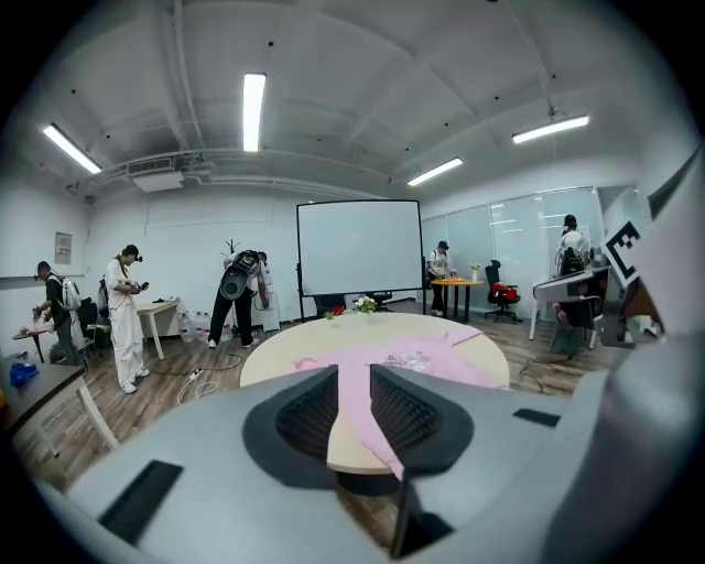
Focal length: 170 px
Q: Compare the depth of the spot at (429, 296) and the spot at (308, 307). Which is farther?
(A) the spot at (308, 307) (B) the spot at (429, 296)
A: B
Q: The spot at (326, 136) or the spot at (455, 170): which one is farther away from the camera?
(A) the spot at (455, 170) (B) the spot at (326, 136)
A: A
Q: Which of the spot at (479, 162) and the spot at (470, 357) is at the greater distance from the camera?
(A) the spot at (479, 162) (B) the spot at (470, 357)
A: A
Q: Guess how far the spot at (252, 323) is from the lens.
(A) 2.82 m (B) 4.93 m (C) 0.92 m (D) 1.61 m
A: A
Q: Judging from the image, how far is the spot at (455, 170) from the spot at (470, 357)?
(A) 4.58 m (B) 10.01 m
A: A
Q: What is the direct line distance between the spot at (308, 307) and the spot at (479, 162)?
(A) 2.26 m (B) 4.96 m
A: B
